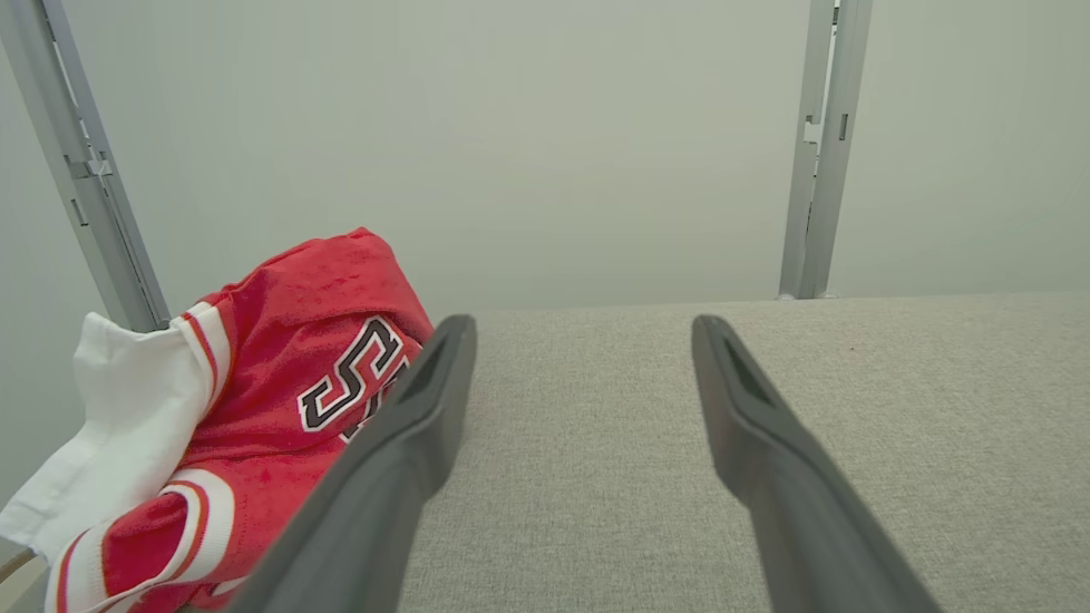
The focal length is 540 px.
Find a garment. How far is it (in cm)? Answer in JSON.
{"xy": [237, 419], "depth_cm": 27.6}
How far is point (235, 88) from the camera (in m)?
0.71
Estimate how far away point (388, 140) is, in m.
0.74
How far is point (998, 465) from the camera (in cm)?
29.1
